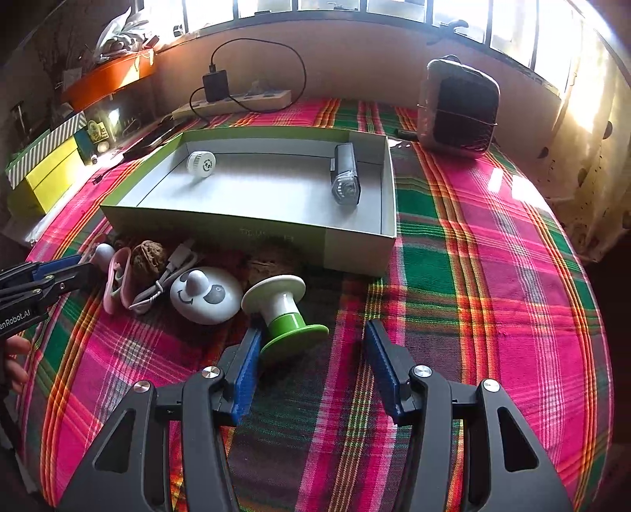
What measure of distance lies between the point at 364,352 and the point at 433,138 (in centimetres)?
27.5

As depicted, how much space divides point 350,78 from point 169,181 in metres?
0.425

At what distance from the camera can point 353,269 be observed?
145mm

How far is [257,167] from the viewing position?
0.229 metres

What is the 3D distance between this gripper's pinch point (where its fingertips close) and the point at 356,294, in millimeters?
33

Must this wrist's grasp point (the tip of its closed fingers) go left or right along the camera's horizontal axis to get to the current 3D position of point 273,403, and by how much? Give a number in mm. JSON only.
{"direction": "left", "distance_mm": 20}

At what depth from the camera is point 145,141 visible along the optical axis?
309mm

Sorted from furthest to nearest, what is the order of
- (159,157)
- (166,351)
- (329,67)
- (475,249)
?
(329,67)
(159,157)
(475,249)
(166,351)

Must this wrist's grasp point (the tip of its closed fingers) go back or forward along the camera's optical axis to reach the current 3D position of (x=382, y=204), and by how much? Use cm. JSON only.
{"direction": "forward", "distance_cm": 5.7}

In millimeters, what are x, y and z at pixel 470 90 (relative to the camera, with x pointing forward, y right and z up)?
(190, 190, 210)

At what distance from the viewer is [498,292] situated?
13.8 centimetres

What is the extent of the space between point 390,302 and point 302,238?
0.206 feet

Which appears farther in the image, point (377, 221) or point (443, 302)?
point (377, 221)

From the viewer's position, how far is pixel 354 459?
8.4cm

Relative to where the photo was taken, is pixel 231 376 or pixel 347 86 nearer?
pixel 231 376

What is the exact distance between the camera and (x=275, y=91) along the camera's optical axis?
394mm

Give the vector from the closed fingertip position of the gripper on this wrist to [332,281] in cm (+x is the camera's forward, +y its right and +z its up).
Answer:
(1.7, 1.0, 2.6)

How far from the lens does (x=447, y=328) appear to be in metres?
0.125

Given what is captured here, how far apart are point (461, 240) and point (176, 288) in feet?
0.663

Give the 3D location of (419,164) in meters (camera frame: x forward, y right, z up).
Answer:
(0.245, 0.122, 0.115)

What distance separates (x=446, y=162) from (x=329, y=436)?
1.020 feet

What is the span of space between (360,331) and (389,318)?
0.019 metres

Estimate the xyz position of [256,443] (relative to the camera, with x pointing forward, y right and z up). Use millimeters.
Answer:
(89, -27, -85)

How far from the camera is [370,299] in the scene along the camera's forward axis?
0.138 metres

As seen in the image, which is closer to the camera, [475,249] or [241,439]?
[241,439]

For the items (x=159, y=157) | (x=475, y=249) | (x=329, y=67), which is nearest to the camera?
(x=475, y=249)

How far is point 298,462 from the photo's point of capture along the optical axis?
0.275 ft
